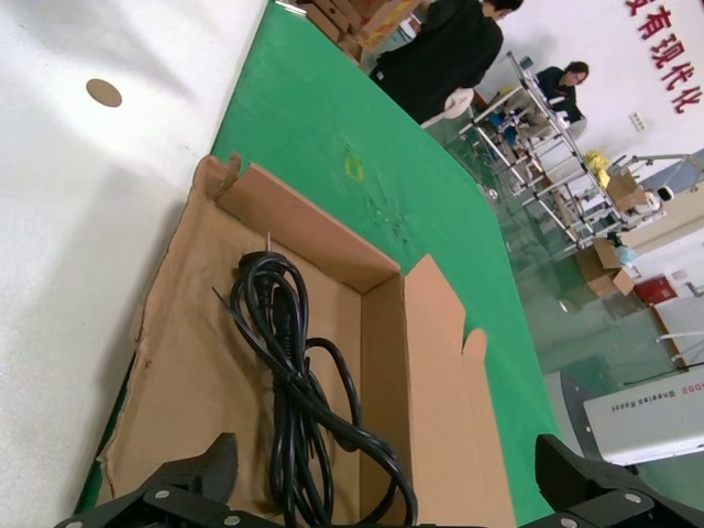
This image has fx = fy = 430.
How much distance lies between the box wall at 380,331 and pixel 184,271, point to point in cm? Just the number. Answer: 18.2
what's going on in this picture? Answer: an open cardboard box with a bundled black cable in it sits on a green surface beside a white one, with people and a metal frame in the room behind.
Estimate the distance from the camera to pixel 647,70. I need it in cm. Just the number. Answer: 458.8
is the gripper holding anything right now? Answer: no, it doesn't look like it
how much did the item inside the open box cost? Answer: can't tell from the photo
